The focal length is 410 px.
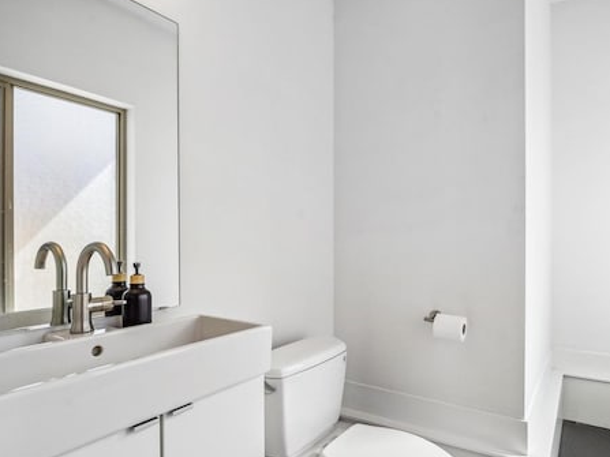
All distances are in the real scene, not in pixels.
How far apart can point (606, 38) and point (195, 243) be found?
2.68 m

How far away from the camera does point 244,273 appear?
1614mm

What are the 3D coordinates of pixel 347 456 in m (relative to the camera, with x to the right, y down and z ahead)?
(0.15, 0.79, 1.37)

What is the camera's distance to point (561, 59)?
250 cm

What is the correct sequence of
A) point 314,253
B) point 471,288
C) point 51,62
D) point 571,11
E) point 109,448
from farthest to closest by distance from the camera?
point 571,11
point 314,253
point 471,288
point 51,62
point 109,448

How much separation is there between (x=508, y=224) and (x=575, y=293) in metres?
1.29

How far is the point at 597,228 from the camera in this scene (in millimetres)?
2369

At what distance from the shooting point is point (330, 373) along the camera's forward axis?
1600 millimetres

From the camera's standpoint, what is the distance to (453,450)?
1.61 metres

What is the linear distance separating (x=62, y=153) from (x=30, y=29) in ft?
0.99

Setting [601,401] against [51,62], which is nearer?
[51,62]

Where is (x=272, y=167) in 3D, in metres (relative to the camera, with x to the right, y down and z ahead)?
(-0.13, -0.26, 1.75)

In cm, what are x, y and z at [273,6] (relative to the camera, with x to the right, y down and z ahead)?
(-12, -94, 179)

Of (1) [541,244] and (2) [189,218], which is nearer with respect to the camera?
(2) [189,218]

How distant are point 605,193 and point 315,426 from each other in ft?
7.29

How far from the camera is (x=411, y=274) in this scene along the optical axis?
1859 mm

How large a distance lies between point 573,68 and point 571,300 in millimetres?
1474

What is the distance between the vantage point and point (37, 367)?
953mm

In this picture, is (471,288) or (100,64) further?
(471,288)

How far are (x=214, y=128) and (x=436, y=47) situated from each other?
3.48 feet

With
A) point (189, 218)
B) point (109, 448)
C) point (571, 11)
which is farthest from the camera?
point (571, 11)

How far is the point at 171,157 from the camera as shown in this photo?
138 centimetres

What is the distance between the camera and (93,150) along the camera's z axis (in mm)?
1221
